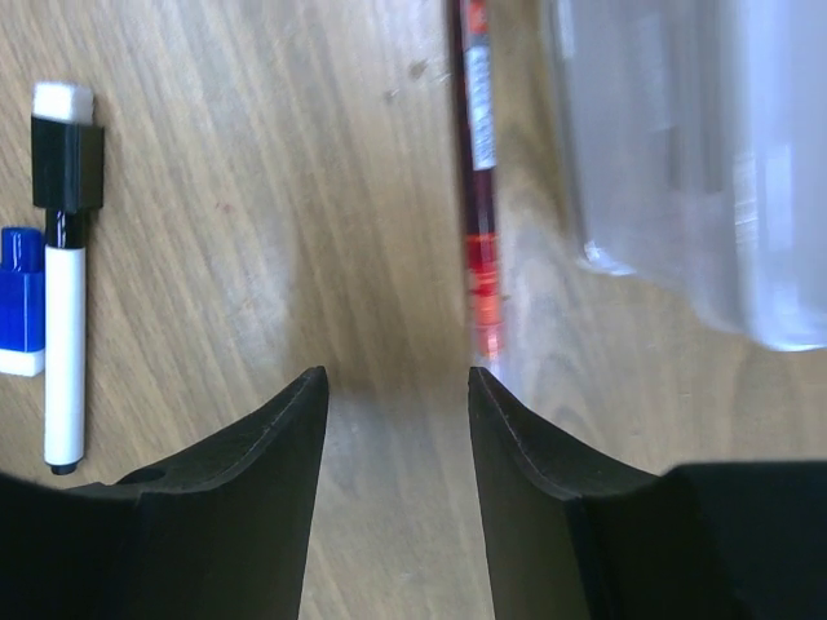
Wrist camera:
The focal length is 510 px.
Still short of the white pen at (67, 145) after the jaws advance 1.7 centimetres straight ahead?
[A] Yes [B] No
A

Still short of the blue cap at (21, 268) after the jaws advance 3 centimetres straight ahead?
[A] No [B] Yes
A

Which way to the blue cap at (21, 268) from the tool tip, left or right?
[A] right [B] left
B

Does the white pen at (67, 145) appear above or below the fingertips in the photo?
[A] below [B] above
B

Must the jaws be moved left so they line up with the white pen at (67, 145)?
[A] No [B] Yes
B

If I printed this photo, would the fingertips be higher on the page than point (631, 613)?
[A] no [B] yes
B

